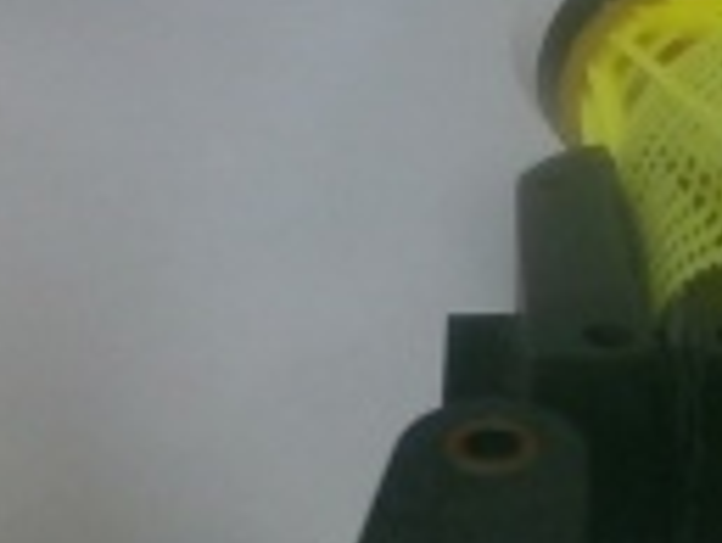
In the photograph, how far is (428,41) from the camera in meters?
0.208

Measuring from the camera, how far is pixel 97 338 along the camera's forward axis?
19.2cm

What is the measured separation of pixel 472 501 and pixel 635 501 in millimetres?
18

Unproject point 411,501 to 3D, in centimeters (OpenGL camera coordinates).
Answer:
(0.3, -1.2, -6.7)

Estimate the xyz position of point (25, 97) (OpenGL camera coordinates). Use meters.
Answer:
(-0.061, 0.032, -0.232)

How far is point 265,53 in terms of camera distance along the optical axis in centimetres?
21.8

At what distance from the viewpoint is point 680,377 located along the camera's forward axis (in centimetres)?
7.9

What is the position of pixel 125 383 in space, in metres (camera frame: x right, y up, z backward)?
(-0.034, -0.016, -0.186)

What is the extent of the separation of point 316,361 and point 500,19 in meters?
0.069

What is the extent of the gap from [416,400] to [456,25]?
72 millimetres

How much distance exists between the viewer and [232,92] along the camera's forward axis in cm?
21.5

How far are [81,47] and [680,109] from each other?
0.501ft

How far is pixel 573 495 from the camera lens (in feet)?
0.218

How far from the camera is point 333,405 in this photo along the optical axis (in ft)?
0.563

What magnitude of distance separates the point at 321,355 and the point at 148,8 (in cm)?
9.3

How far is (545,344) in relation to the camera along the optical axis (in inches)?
3.11

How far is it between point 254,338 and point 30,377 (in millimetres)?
35

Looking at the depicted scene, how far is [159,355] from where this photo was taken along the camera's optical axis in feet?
0.612
